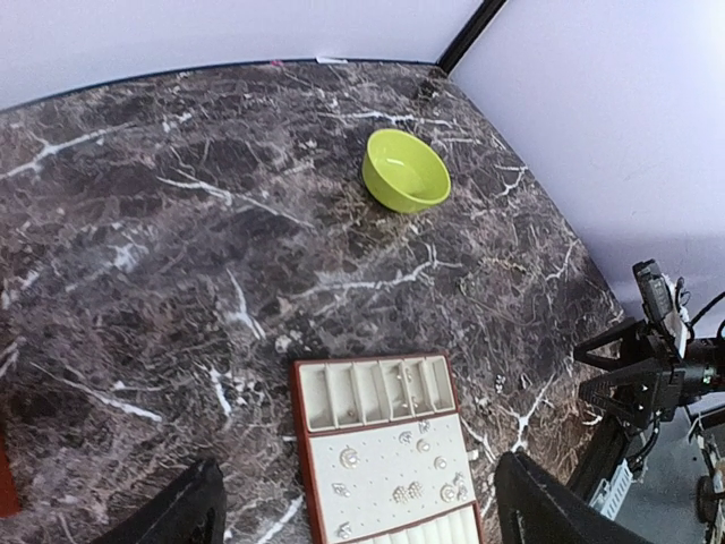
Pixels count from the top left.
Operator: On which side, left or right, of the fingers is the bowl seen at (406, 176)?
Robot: My answer: right.
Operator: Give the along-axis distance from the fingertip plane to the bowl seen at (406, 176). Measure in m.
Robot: 0.434 m ahead.
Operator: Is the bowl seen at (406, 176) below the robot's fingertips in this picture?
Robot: No.
